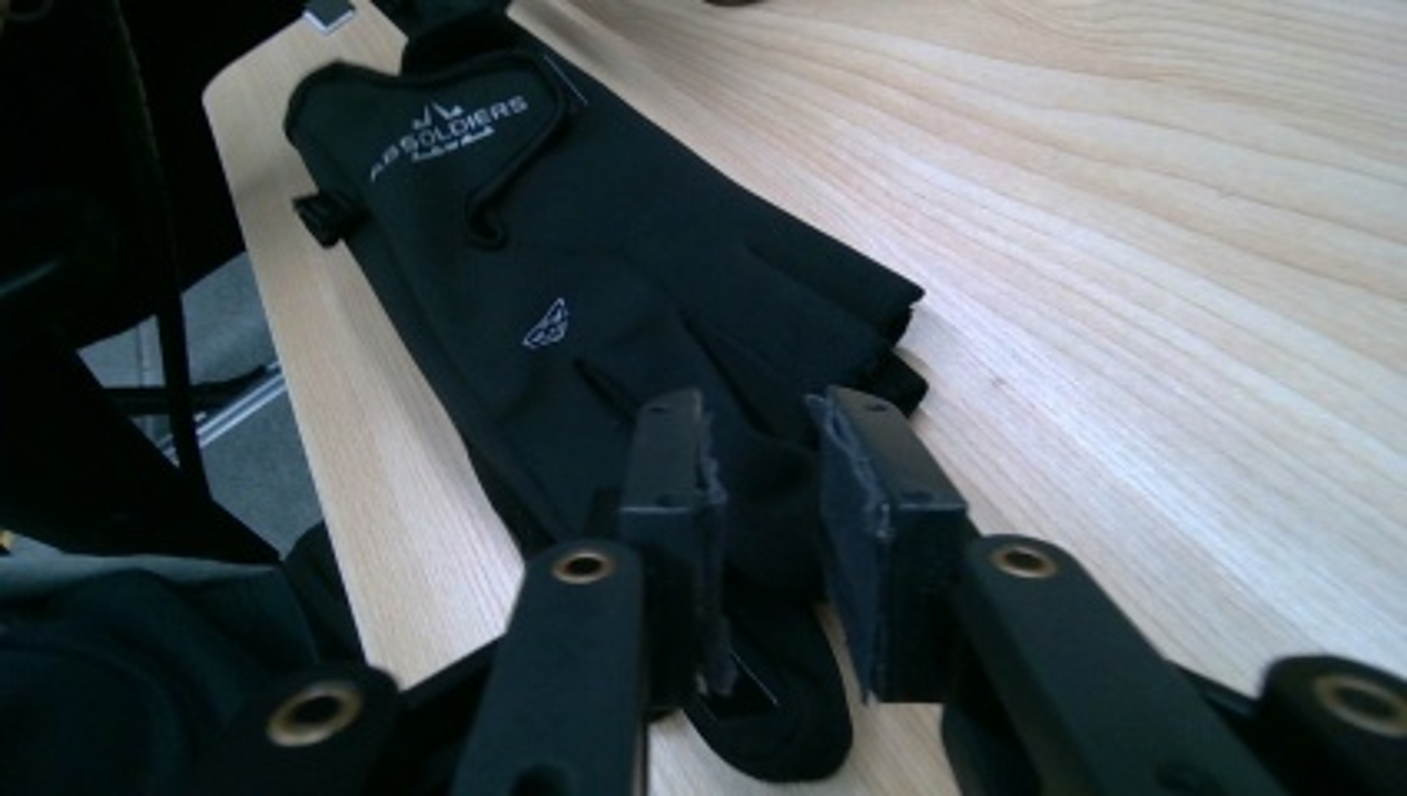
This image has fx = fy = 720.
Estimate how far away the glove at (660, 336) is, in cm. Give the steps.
Actual size ≈ 10.5 cm
Edge pixels: (492, 498), (786, 215)
Apparent size = √((786 - 492)² + (498 - 215)²) = 408 px
Depth = focal length · actual size / apparent size = 720 · 10.5 / 408 = 18.5 cm
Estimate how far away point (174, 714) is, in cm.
20.2
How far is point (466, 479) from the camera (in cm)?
19.6
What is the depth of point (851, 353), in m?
0.165
